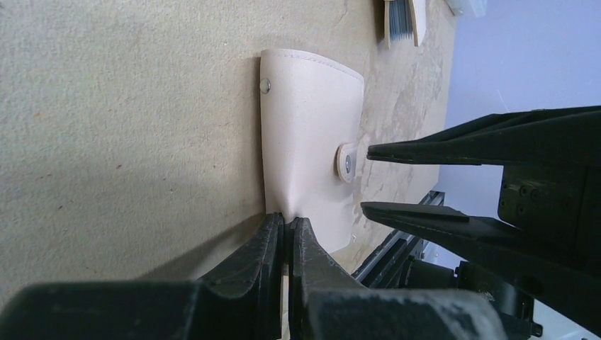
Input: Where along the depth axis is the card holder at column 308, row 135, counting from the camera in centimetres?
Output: 14.5 cm
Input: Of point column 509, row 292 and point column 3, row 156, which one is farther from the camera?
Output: point column 509, row 292
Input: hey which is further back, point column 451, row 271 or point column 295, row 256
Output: point column 451, row 271
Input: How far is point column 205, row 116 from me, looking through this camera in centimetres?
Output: 12.7 cm
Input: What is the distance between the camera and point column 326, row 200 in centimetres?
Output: 16.5 cm
